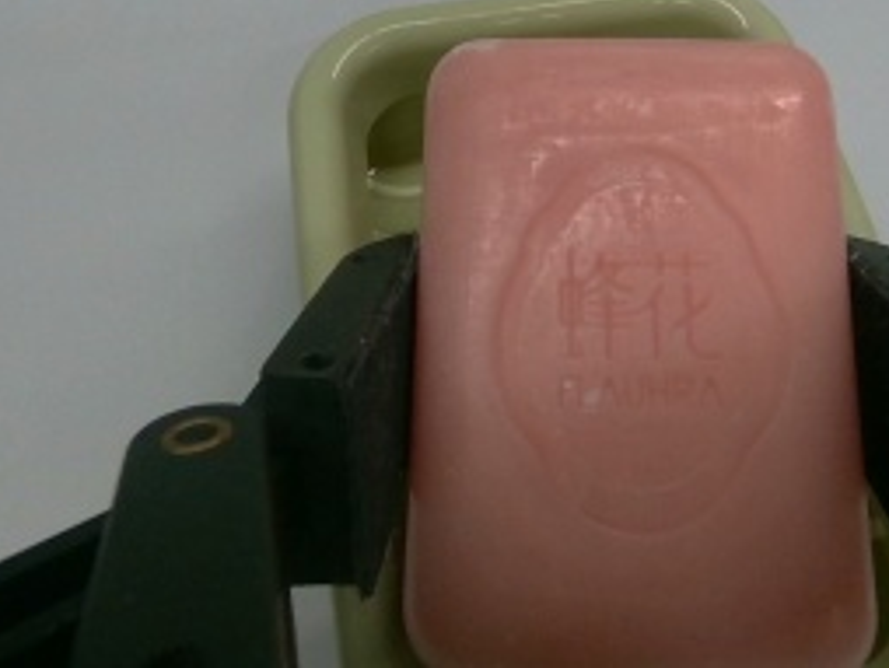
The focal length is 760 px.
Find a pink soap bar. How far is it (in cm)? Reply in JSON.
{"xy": [638, 508], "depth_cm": 7.2}
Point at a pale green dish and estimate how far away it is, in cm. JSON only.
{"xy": [365, 78], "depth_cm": 12.6}
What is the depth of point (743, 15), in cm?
13.1
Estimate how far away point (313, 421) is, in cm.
6.6
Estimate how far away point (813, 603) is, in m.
0.07
